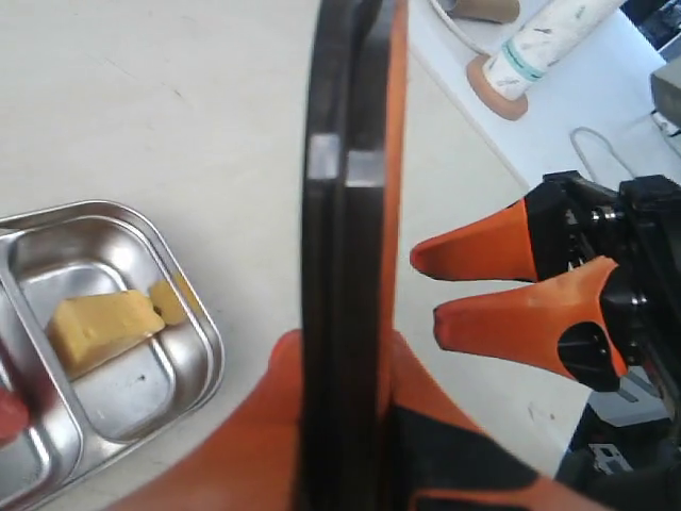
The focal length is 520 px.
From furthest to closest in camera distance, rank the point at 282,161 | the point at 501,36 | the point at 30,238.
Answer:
1. the point at 501,36
2. the point at 282,161
3. the point at 30,238

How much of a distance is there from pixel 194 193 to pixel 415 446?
1.397 feet

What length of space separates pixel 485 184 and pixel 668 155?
772mm

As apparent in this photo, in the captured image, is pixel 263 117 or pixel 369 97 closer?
pixel 369 97

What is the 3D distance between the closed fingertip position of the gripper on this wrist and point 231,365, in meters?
0.303

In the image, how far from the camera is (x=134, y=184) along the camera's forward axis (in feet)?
1.446

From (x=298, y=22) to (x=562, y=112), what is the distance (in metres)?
0.594

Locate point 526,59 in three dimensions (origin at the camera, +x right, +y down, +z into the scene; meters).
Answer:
(0.298, -0.275, 0.843)

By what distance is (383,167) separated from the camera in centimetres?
7.2

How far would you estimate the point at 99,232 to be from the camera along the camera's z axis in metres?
0.361

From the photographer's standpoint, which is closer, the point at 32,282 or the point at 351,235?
the point at 351,235

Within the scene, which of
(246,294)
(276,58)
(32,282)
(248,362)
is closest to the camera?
(32,282)

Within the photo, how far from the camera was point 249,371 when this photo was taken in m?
0.407

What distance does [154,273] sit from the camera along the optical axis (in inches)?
14.42

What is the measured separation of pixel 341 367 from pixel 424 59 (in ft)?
2.755

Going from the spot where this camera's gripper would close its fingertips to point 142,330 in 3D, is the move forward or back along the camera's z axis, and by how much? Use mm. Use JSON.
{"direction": "forward", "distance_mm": 230}

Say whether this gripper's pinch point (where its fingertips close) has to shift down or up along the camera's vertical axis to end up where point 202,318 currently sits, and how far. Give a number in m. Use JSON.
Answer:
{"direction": "down", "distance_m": 0.026}

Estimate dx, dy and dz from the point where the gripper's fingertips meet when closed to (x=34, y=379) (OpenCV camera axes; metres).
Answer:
(-0.177, 0.054, 0.186)

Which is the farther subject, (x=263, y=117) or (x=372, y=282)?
(x=263, y=117)

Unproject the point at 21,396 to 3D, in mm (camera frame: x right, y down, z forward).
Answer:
(-187, 97, 312)

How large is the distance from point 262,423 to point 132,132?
441 millimetres

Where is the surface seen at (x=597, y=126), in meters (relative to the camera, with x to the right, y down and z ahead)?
(0.541, -0.220, 1.108)

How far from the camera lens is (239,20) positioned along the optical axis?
649 mm

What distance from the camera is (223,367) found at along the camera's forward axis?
1.089 ft

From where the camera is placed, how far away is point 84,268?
0.379 m

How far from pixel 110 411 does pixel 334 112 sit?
1.096 feet

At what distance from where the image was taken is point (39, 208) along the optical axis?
1.268 ft
